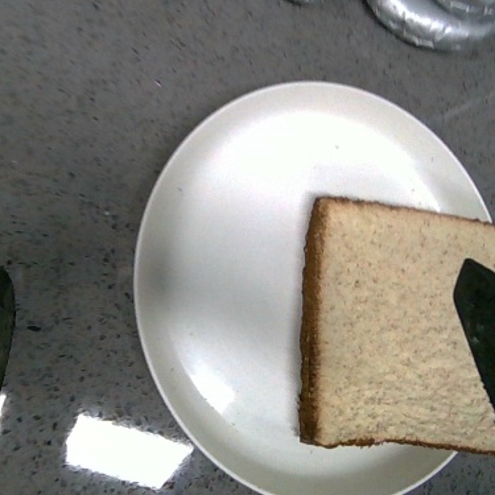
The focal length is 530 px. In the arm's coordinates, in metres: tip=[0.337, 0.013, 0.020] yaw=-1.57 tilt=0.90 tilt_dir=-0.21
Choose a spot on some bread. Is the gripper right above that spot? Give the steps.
Bread: at (391, 375)
Spot straight below the gripper: (115, 332)
Error right in the image ≈ 0.121 m
Error up in the image ≈ -0.015 m
Image right, in the arm's axes = (cos(yaw), sin(yaw)) = (cos(-1.57), sin(-1.57)) = (0.001, -1.000)
Image up, in the arm's axes = (-sin(yaw), cos(yaw)) = (1.000, 0.001)
Move = error right × image right + error up × image up = 0.121 × (0.001, -1.000) + (-0.015) × (1.000, 0.001) = (-0.015, -0.121) m
Goal = tip + move = (0.337, 0.013) + (-0.015, -0.121) = (0.322, -0.108) m
Length of the move = √((-0.015)² + (-0.121)²) = 0.122 m
Lined up (within 0.02 m)? 0.122 ≥ 0.02, so no
